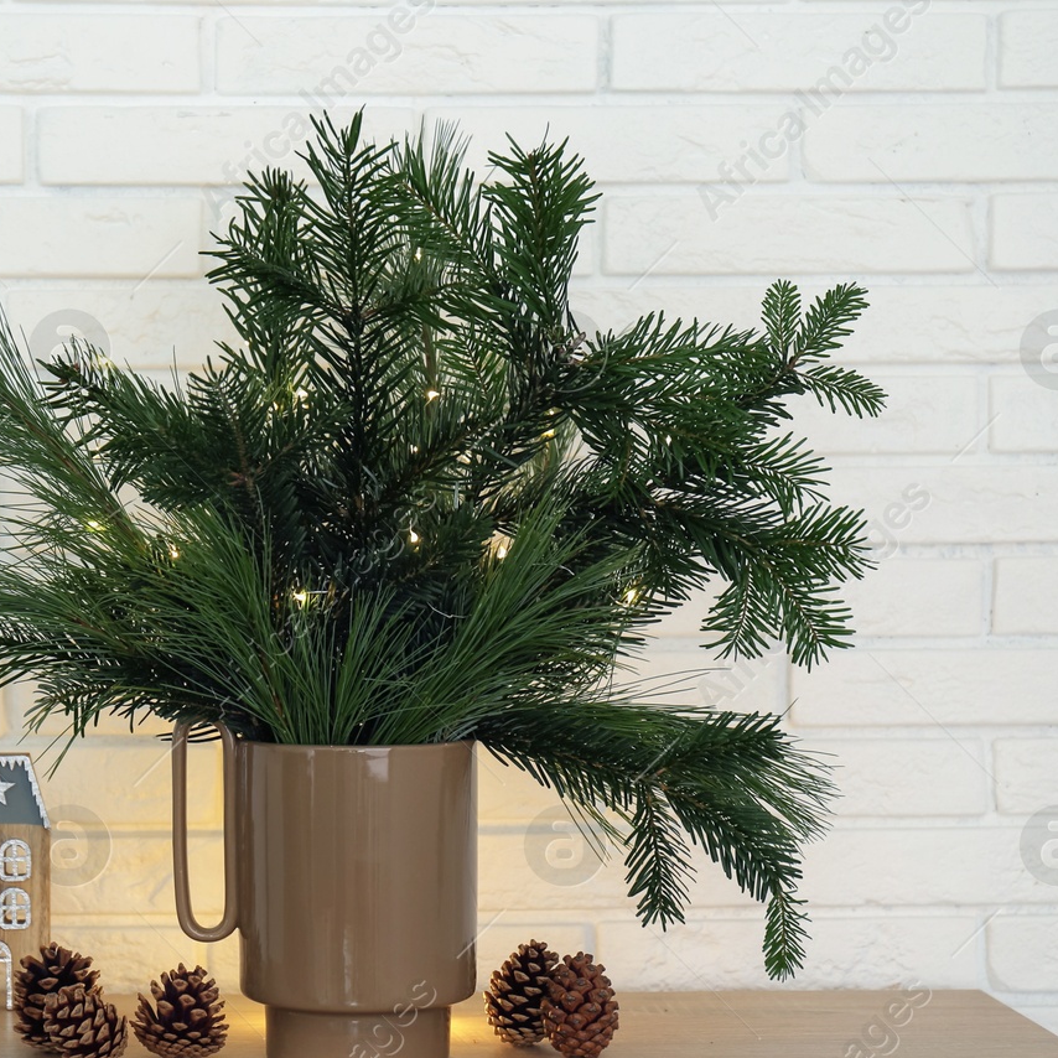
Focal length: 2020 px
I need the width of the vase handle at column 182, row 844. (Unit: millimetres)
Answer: 33 millimetres, roughly.
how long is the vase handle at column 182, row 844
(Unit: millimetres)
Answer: My estimate is 122 millimetres.
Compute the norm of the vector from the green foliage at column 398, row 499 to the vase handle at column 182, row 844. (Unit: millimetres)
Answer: I get 228 millimetres.
